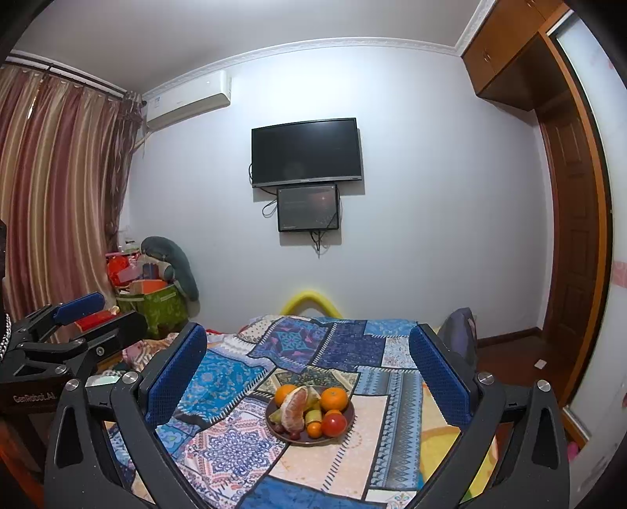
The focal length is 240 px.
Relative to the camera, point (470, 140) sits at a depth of 1316 mm.
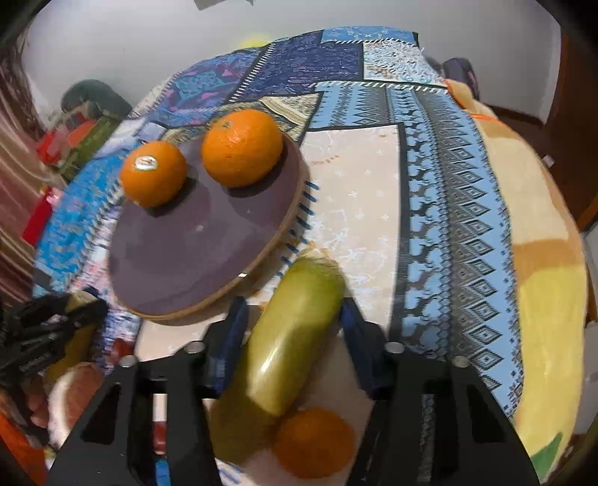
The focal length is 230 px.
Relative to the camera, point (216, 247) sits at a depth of 153 mm.
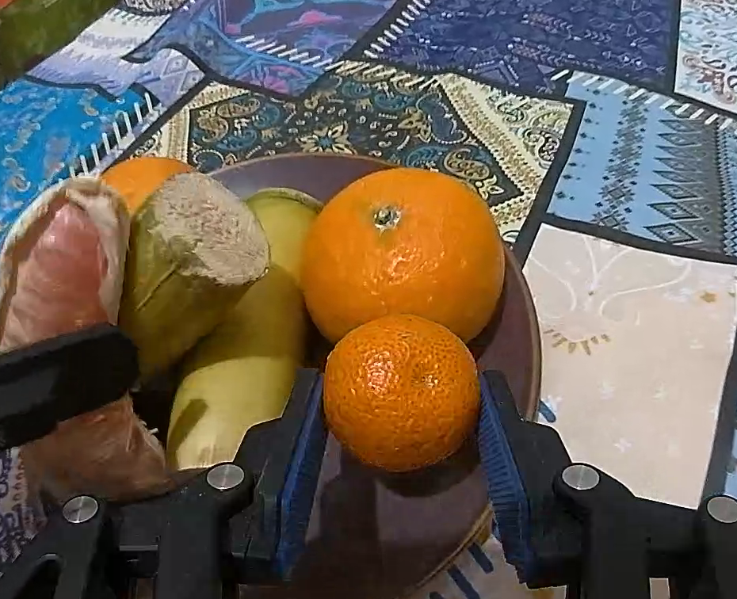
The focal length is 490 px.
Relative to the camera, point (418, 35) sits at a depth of 312 mm.
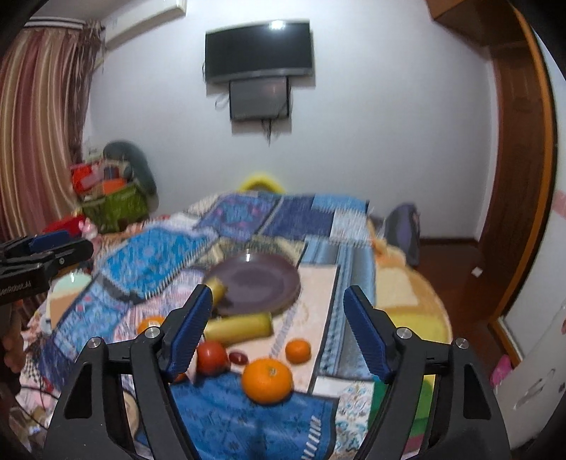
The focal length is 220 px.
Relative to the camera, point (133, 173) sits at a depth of 1408 mm.
